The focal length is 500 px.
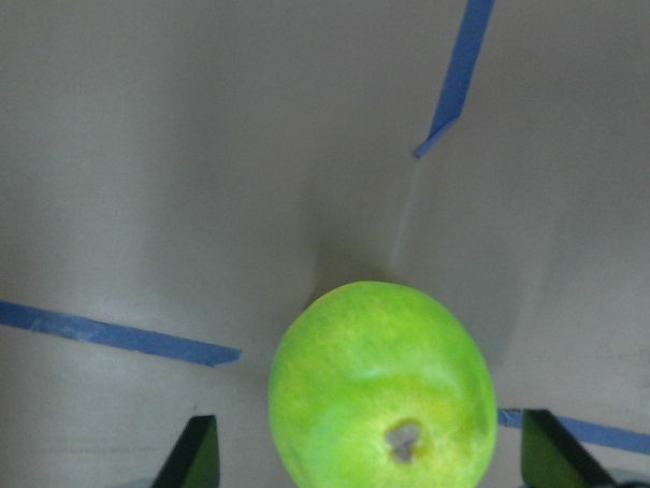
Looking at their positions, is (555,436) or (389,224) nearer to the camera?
(555,436)

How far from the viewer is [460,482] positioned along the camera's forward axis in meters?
0.153

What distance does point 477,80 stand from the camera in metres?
0.190

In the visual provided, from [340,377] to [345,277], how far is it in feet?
0.175

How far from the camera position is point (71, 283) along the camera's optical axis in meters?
0.200

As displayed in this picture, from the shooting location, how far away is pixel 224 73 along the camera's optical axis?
0.612 ft

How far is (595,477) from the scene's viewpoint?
10.9 centimetres

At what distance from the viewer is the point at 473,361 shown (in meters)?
0.174

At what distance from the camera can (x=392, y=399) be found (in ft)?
0.503

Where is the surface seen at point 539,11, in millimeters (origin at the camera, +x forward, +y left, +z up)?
(186, -81, 87)

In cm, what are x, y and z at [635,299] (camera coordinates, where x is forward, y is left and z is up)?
(21.1, -13.2, -2.4)

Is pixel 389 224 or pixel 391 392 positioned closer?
pixel 391 392

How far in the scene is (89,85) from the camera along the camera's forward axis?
7.30 inches

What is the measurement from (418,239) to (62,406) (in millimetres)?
164

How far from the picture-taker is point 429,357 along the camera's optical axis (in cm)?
16.1

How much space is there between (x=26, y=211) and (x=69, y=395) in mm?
78

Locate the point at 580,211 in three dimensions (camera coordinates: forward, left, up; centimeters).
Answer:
(20.2, -10.4, 1.3)

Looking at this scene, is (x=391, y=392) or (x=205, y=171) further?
(x=205, y=171)

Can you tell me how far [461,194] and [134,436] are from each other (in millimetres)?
170

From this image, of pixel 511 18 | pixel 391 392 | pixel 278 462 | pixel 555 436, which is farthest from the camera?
pixel 278 462

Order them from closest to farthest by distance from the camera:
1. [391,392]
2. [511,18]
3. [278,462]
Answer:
[391,392] < [511,18] < [278,462]

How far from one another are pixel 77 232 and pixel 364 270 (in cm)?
11.4

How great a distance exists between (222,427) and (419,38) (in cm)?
17.7
